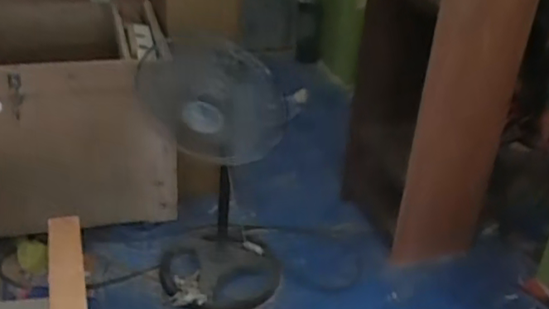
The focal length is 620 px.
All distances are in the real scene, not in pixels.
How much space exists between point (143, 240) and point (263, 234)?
1.564 feet

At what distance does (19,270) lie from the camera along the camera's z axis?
215.2 cm

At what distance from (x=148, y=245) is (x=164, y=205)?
16.2 cm

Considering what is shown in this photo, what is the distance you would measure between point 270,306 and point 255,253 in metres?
0.245

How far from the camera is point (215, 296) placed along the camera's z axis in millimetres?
2005

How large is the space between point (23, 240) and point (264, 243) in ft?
2.845

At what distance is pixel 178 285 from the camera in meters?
2.074

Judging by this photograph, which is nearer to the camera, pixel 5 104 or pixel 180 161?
pixel 5 104

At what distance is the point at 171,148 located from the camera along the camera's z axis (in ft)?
6.993

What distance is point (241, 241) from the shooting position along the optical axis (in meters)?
2.307

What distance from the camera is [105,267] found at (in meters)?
2.156

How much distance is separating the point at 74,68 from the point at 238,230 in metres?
0.840

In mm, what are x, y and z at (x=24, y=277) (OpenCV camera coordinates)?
(-874, 431, 2156)

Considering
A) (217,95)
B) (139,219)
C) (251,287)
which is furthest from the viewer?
(139,219)

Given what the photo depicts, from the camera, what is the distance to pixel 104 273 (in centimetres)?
212.5

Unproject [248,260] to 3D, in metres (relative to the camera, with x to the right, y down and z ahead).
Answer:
(-0.092, 0.378, 2.202)

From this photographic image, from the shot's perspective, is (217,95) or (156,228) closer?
(217,95)

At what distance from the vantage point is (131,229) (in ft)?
7.700

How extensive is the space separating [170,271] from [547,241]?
4.973 ft

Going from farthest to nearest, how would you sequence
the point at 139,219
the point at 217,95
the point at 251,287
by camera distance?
the point at 139,219 → the point at 251,287 → the point at 217,95

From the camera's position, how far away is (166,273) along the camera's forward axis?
2160 millimetres

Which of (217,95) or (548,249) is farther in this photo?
(548,249)

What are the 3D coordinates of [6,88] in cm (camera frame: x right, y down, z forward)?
(-81.4, -20.1, 187.1)
